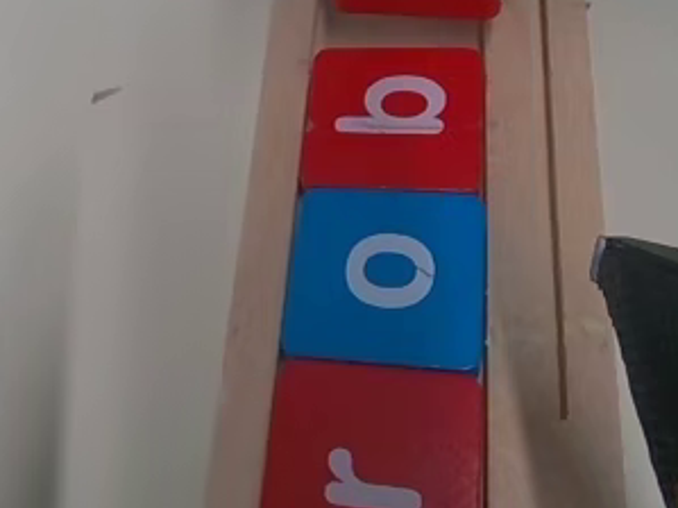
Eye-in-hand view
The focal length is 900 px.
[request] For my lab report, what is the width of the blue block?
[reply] 2.8 cm
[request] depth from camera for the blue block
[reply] 13.1 cm
